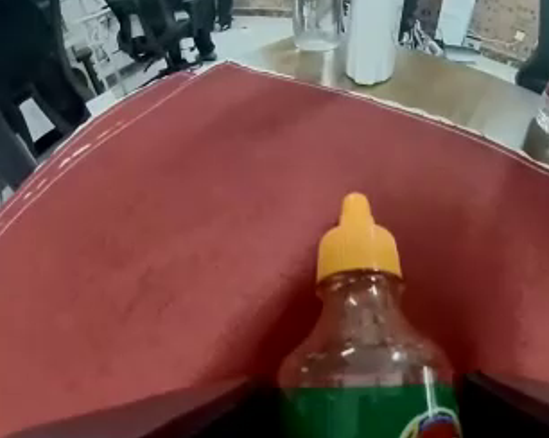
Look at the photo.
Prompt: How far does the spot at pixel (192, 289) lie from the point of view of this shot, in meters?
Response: 0.140m

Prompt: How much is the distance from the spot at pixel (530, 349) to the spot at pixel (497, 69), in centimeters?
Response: 351.4cm

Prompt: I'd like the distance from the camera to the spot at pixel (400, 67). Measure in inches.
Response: 11.9in

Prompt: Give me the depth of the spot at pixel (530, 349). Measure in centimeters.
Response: 8.0cm

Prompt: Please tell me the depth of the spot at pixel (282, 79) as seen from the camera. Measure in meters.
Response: 0.290m

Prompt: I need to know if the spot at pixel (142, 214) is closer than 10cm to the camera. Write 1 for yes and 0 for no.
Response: 0

